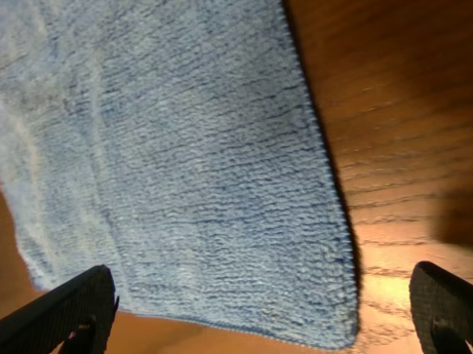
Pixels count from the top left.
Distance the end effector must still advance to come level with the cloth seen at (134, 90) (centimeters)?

9.0 centimeters

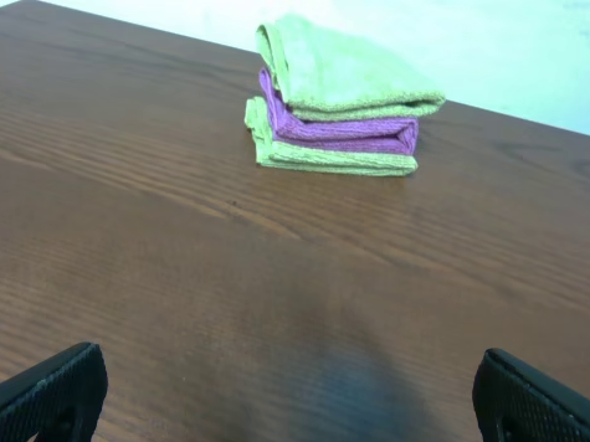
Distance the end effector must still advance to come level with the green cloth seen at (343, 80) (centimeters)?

30.1 centimeters

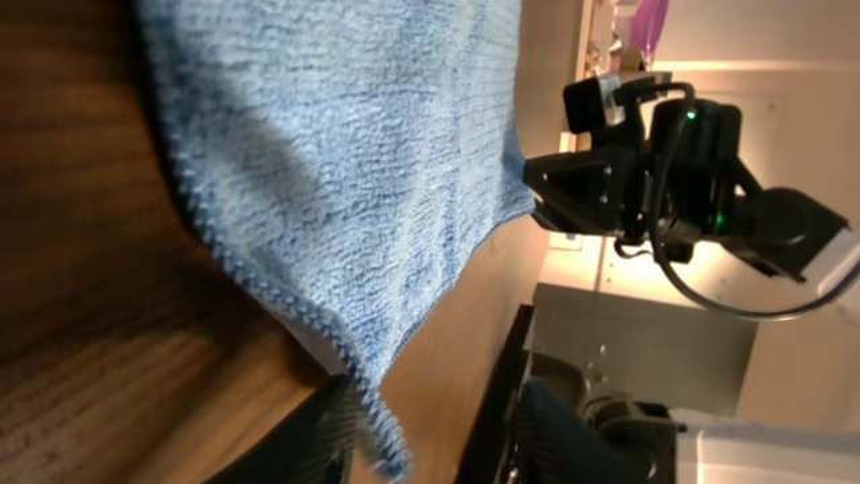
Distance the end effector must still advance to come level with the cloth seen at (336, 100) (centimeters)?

4.7 centimeters

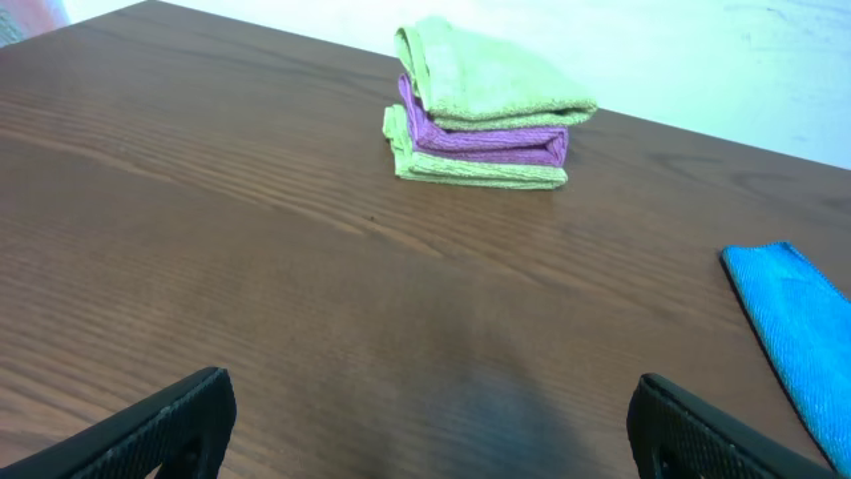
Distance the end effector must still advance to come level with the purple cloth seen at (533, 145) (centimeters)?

30.2 centimeters

